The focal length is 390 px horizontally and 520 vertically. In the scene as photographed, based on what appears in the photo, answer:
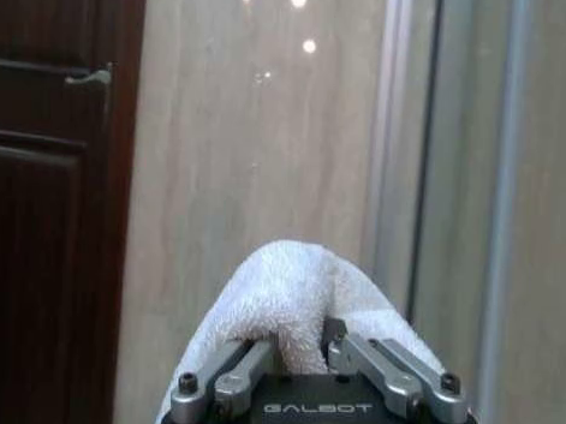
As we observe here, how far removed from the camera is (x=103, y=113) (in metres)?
0.993

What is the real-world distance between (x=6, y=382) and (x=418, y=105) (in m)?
1.162

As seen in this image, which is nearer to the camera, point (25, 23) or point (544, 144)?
point (544, 144)

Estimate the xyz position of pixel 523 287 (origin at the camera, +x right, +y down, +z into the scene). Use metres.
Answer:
(0.468, 0.110, 0.758)

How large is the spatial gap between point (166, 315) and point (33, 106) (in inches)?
22.40

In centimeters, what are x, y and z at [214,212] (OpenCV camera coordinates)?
(-14.6, -0.1, 85.0)

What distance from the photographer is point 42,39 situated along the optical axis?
1.017m

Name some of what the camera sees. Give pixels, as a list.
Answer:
- bunched white cloth (301, 298)

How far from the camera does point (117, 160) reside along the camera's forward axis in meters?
0.865

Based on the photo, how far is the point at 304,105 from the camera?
0.818m

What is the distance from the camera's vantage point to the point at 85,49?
999 millimetres

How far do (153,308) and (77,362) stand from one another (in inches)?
12.35

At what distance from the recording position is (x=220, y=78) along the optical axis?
84.5cm

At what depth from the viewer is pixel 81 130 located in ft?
3.295

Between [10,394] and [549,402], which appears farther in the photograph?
[10,394]

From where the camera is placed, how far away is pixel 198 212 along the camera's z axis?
0.855m

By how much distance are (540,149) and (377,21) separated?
14.47 inches
